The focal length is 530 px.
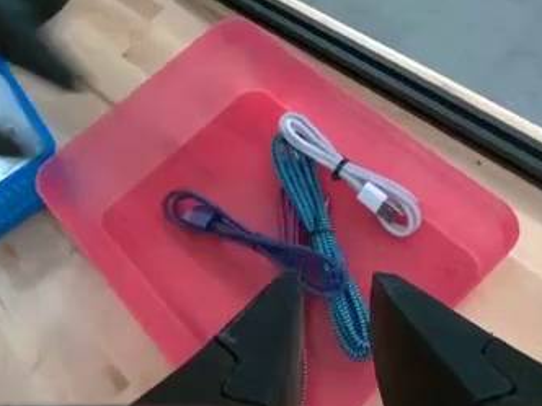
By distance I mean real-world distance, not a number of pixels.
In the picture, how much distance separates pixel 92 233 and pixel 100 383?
0.102 m

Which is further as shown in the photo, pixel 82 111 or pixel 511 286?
pixel 82 111

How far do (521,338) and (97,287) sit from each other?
0.284m

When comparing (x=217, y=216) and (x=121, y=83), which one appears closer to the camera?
(x=217, y=216)

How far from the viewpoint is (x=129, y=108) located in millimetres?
375

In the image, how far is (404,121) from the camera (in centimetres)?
38.9

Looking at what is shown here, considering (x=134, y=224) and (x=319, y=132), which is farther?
(x=134, y=224)

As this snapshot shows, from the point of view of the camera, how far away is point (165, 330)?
0.327 m

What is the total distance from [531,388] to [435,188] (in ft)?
0.899

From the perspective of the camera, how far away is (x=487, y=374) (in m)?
0.064

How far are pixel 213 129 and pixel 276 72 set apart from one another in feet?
0.227

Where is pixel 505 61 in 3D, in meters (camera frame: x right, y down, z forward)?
(0.636, -0.385, 1.418)

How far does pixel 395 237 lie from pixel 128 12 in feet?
1.121

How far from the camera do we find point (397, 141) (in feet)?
1.057

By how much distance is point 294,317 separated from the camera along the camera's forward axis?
0.275 feet

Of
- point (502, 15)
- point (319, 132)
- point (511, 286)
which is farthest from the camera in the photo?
point (502, 15)

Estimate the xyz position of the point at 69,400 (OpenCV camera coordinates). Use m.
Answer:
(-0.132, 0.129, 0.351)

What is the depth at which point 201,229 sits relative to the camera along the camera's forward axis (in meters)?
0.385

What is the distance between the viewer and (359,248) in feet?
1.164

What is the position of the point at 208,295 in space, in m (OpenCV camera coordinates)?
(-0.042, 0.063, 0.363)

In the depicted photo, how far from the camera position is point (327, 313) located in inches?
13.33

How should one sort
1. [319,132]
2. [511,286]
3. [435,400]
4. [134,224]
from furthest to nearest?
[134,224], [319,132], [511,286], [435,400]

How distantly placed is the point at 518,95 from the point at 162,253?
125.4 cm
